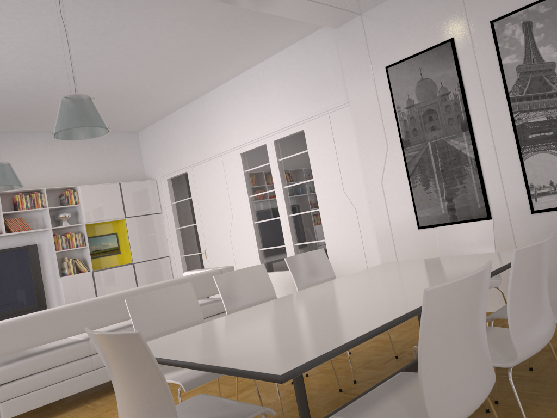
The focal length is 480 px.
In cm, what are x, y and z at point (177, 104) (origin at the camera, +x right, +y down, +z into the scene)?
(-171, -158, 812)

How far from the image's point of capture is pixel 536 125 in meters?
4.18

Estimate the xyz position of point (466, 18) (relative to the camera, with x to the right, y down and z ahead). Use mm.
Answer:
(1774, -1699, 4538)

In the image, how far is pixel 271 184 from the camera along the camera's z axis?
698 cm

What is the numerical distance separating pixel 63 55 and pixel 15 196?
10.4 feet

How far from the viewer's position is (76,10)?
176 inches

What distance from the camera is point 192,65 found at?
6.45m

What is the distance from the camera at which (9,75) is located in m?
5.66

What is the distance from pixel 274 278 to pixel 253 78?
2925mm

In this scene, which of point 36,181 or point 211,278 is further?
point 36,181

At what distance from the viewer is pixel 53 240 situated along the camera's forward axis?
25.4ft

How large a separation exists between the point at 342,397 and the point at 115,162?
7.15 m

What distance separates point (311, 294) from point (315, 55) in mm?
3894

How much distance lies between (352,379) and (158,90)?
17.3 feet

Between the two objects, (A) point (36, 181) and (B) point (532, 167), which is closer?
(B) point (532, 167)

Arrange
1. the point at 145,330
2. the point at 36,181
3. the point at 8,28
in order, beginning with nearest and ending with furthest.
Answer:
the point at 145,330, the point at 8,28, the point at 36,181

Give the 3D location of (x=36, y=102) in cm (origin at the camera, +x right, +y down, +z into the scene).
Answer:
(-338, -135, 674)

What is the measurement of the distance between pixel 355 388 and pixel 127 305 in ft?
5.35

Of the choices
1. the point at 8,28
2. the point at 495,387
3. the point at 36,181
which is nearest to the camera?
the point at 495,387

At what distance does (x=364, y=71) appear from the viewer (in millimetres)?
5404

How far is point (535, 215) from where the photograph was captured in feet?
14.0

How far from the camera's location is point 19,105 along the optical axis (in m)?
6.72

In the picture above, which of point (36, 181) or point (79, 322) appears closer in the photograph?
point (79, 322)
